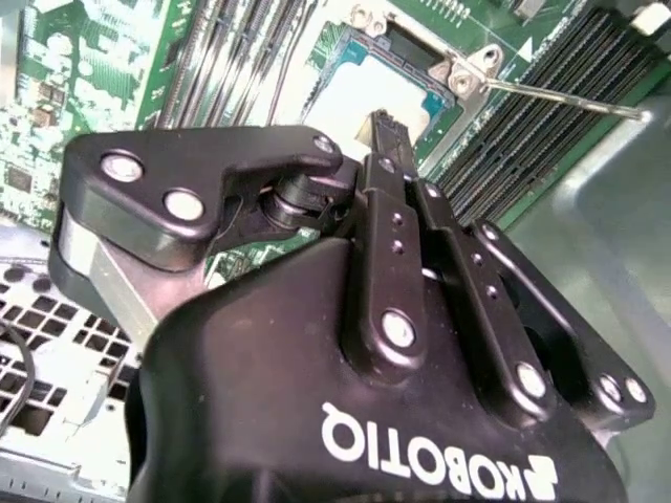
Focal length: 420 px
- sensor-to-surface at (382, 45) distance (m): 0.155
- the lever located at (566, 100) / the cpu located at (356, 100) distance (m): 0.082
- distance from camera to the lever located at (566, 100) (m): 0.162
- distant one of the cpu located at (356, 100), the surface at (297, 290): cpu located at (356, 100)
